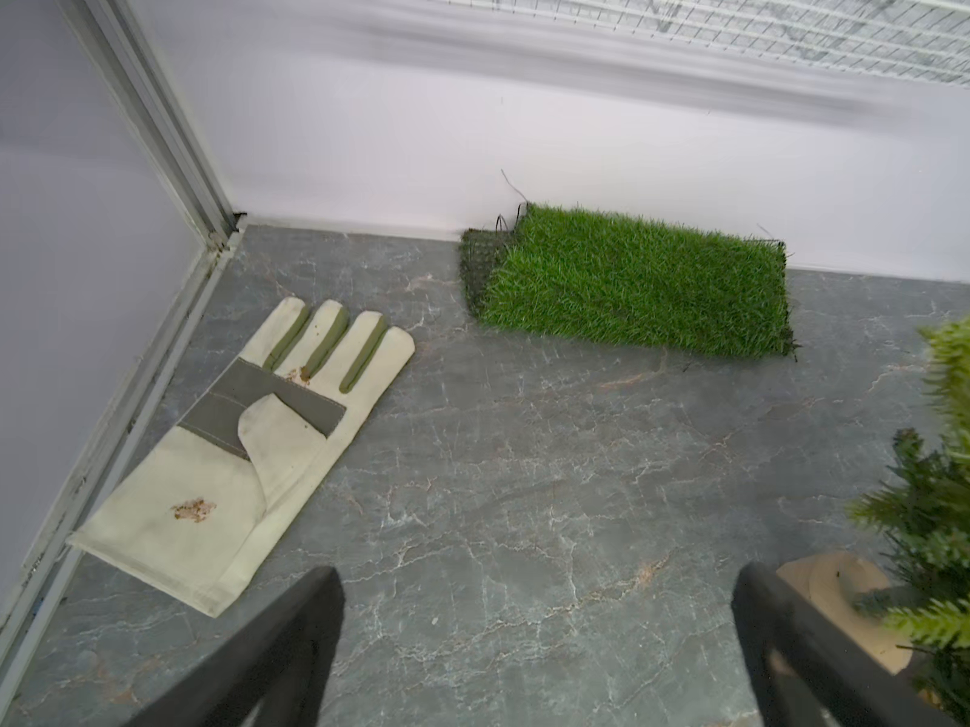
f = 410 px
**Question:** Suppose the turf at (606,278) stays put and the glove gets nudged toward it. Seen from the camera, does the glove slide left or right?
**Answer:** right

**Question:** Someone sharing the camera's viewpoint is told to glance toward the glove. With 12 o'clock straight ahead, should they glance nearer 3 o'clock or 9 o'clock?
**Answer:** 9 o'clock

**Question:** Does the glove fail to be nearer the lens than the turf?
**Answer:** no

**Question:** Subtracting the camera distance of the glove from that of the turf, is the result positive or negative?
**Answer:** positive

